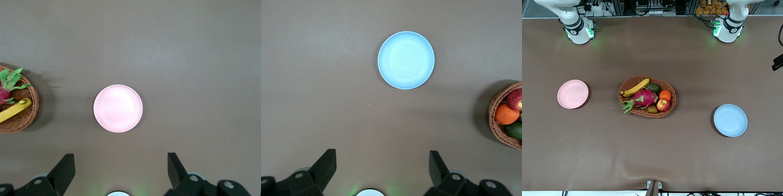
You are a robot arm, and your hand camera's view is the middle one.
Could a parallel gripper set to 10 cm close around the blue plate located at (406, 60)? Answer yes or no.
no

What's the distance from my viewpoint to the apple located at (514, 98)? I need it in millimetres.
I'd say 510 mm.

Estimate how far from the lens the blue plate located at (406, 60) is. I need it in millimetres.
Roughly 569 mm.

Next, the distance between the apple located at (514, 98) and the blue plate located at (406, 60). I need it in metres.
My estimate is 0.378 m.

